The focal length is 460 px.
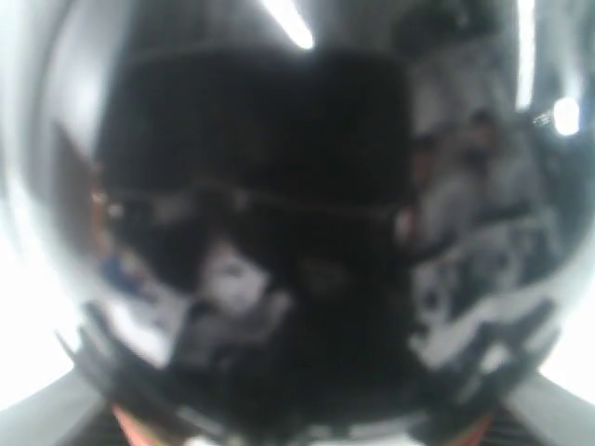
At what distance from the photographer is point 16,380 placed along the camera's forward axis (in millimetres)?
195

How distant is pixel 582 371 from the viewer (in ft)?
0.639

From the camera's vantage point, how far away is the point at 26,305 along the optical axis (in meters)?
0.227
